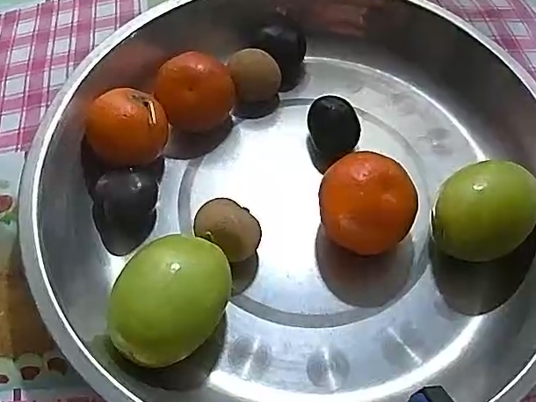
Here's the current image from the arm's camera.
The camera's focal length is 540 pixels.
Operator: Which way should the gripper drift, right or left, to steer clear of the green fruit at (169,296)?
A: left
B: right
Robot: B
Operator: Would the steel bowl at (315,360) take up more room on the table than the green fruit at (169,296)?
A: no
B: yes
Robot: B
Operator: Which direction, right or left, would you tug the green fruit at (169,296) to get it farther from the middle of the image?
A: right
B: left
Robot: B
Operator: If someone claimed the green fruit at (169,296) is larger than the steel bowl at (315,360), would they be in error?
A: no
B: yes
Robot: B
